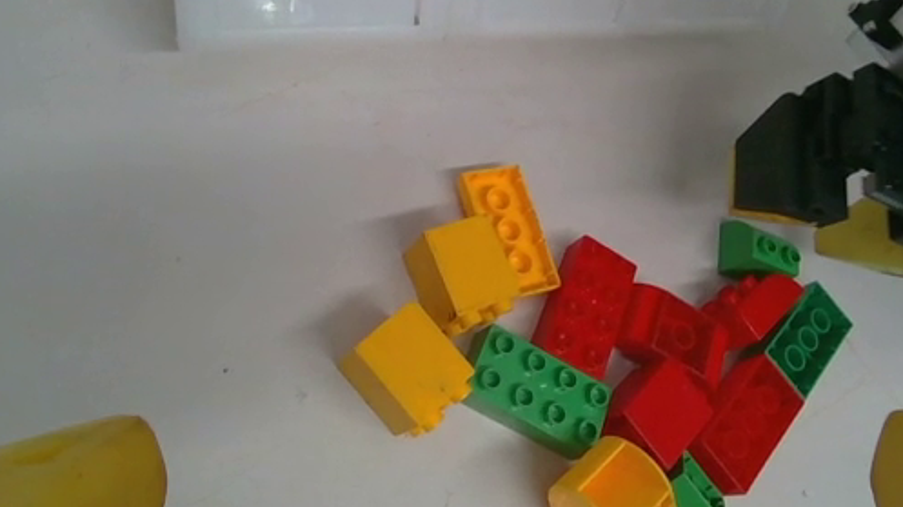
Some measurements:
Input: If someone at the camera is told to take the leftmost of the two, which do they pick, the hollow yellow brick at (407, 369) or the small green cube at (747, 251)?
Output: the hollow yellow brick
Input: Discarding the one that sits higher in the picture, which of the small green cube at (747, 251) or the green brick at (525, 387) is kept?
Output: the green brick
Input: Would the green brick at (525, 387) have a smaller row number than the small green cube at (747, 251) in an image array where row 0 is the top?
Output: no
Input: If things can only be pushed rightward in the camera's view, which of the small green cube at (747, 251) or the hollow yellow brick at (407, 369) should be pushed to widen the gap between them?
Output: the small green cube
